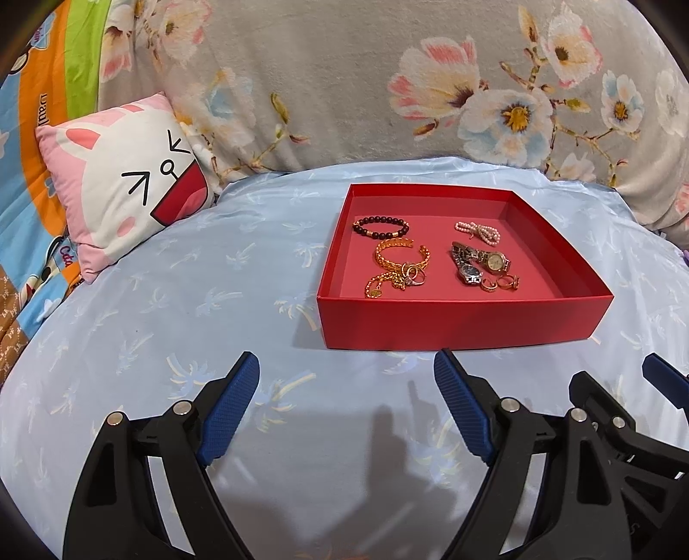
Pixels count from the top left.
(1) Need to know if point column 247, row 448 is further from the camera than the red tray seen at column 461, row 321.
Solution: No.
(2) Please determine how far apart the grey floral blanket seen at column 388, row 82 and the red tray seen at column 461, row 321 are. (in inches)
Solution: 18 in or so.
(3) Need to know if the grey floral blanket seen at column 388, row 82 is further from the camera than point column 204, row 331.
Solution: Yes.
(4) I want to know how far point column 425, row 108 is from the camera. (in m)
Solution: Maybe 0.41 m.
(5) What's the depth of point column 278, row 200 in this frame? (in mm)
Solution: Estimated at 426 mm.
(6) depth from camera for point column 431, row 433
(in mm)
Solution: 131 mm from the camera.
